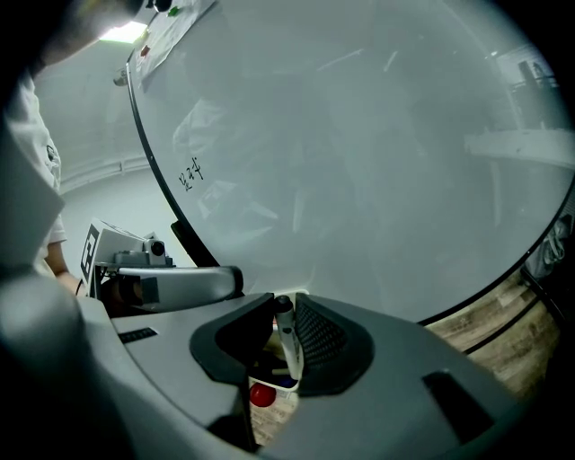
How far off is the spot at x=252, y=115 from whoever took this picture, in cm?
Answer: approx. 9.3 cm
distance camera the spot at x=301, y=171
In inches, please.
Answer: approx. 4.1 in
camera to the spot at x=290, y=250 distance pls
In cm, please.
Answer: approx. 13.8 cm
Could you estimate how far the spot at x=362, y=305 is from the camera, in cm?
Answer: approx. 14.2 cm
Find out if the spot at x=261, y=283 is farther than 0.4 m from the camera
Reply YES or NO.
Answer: NO
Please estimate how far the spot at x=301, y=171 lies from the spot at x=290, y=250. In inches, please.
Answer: approx. 3.0 in
